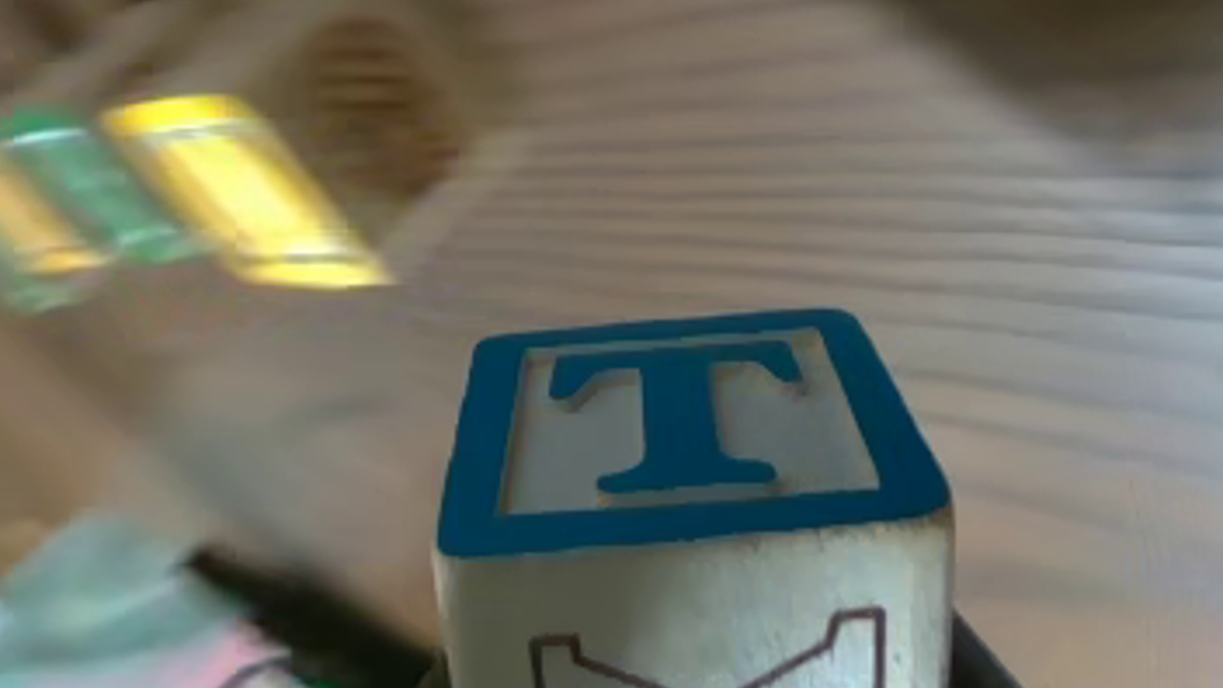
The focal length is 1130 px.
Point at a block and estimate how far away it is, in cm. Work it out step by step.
Pixel: (693, 540)
Opposite edges: (446, 641), (951, 600)
Size in the image = sqrt((951 - 446)^2 + (641 - 600)^2) = 507 px
Actual size ≈ 3.0 cm
Depth = focal length * actual size / size in the image = 1130 * 3.0 / 507 = 6.7 cm
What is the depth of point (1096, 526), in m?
0.14
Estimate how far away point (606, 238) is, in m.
0.16
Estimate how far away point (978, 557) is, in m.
0.16
